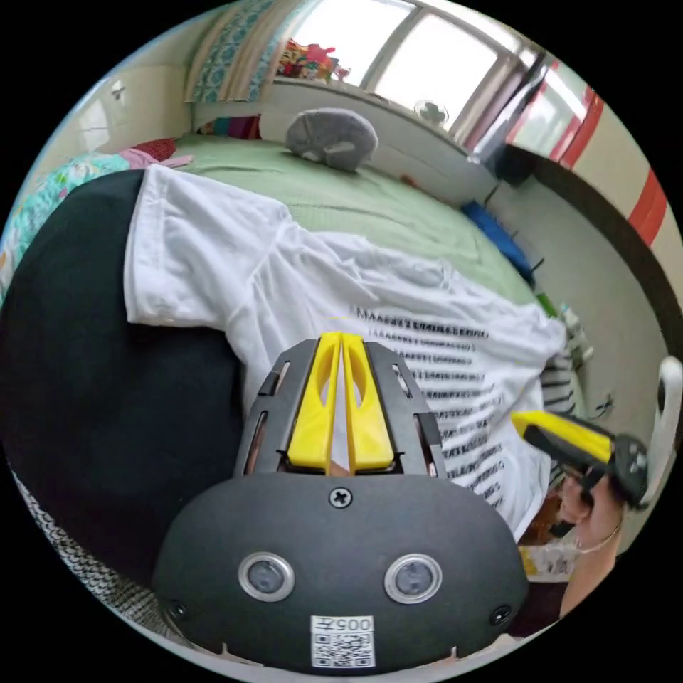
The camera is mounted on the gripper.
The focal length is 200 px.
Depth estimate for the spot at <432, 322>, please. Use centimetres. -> 36.4 centimetres
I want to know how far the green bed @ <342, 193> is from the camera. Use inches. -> 24.4 inches
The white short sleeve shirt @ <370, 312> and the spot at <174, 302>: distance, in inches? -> 10.8 inches
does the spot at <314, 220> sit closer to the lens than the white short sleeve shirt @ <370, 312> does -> no
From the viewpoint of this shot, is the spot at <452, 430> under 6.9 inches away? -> no
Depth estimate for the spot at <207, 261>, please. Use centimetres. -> 14.2 centimetres
